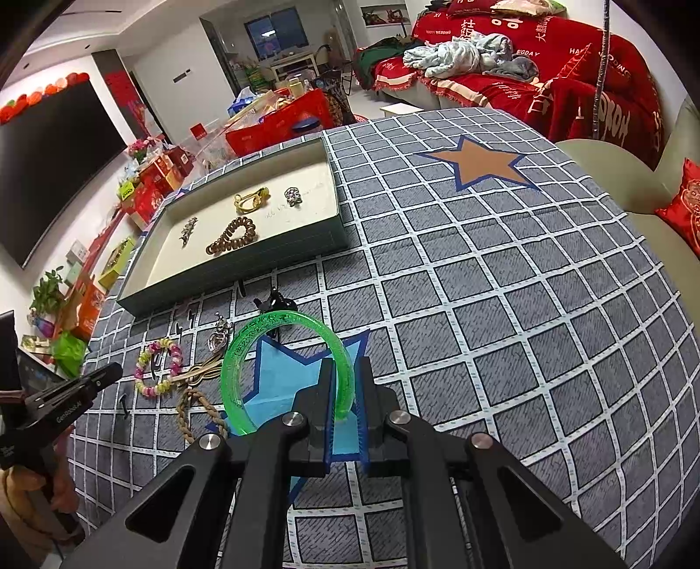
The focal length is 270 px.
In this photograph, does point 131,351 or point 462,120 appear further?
point 462,120

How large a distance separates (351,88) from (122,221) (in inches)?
122.37

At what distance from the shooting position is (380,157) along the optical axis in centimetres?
32.6

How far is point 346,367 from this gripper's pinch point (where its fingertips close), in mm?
9

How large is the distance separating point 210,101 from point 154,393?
4991 millimetres

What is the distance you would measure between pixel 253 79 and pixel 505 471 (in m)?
6.257

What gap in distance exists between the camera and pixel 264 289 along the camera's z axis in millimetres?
235

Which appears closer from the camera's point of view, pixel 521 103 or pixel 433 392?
pixel 433 392

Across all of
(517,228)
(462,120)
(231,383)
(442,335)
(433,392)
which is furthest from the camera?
(462,120)

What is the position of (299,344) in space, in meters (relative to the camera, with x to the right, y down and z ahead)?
(-0.031, 0.033, 0.194)

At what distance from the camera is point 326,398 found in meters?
0.088

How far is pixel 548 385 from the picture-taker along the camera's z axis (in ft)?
0.420

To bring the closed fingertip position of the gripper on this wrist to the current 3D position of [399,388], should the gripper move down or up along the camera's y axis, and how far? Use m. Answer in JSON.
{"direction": "down", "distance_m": 0.019}

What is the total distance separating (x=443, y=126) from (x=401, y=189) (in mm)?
214

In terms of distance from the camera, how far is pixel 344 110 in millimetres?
836

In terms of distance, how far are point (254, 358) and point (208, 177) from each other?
1.490ft

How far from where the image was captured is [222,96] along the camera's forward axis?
322.9 centimetres

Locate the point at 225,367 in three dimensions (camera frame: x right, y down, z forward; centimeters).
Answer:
(-6.2, 3.6, 13.0)

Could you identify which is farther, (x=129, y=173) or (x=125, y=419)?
(x=129, y=173)

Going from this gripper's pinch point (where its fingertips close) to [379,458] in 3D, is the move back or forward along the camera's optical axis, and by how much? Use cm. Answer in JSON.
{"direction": "back", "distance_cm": 6.6}

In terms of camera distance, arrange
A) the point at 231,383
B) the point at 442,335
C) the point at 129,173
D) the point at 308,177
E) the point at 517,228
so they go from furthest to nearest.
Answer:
the point at 129,173 > the point at 308,177 > the point at 517,228 > the point at 442,335 > the point at 231,383

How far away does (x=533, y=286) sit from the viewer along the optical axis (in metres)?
0.170

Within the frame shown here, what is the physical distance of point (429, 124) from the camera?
36.8 cm

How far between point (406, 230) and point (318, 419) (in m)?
0.196

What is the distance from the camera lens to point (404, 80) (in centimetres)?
137.4

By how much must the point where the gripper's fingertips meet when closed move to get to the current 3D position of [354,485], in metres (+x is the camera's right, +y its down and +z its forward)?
(0.006, 0.072, 0.001)

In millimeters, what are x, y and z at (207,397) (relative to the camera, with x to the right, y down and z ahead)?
(-108, 78, 187)
